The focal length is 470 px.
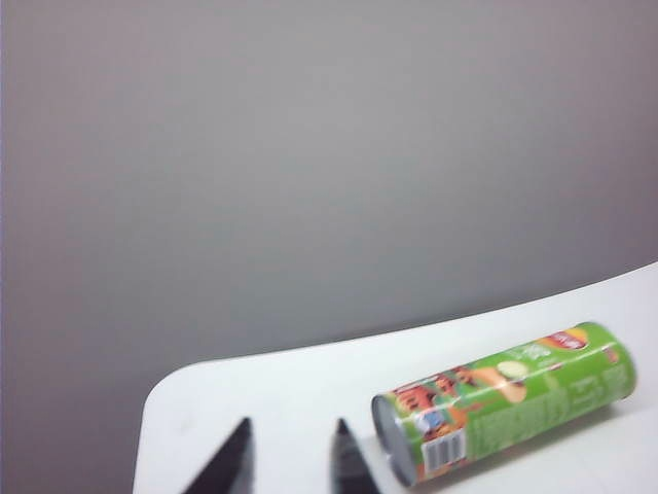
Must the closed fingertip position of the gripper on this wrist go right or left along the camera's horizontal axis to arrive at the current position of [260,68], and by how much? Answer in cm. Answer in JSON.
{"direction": "left", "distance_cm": 10.2}

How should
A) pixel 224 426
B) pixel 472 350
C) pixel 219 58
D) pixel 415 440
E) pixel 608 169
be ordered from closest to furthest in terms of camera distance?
pixel 415 440 → pixel 224 426 → pixel 472 350 → pixel 219 58 → pixel 608 169

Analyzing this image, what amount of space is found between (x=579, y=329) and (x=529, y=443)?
0.336 ft

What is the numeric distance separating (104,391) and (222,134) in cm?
53.3

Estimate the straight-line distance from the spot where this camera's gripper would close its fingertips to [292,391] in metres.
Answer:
0.375

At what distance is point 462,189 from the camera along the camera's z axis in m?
0.844

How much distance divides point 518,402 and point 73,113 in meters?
0.658

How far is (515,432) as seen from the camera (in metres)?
0.350

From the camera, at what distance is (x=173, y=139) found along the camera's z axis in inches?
27.37

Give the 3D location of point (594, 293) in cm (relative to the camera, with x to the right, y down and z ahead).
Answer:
(30.3, 5.4, 55.3)

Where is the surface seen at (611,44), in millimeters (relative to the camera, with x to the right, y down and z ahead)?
(459, -341, 785)

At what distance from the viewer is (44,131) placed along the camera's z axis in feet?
2.143

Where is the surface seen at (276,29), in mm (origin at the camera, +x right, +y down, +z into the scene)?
(-87, -308, 661)

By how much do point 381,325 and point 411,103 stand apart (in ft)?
1.425

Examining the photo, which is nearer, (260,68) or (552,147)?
(260,68)

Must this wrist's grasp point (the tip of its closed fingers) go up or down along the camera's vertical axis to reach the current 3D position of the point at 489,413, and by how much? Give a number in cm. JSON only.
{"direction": "down", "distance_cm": 8.2}

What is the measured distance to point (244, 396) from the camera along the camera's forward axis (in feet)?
1.490

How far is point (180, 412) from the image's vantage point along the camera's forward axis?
444 millimetres

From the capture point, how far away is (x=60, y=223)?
0.715 meters

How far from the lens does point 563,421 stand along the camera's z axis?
0.367 m

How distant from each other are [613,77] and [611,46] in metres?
0.053

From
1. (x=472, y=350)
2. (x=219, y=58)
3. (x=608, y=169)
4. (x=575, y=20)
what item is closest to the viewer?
(x=472, y=350)

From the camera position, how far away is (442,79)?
74.8 centimetres

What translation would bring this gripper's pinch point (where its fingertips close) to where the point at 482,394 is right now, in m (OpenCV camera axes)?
(0.116, 0.070, 0.250)

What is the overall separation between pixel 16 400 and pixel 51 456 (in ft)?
0.503

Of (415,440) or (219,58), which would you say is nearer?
(415,440)

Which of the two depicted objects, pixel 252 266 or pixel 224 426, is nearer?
pixel 224 426
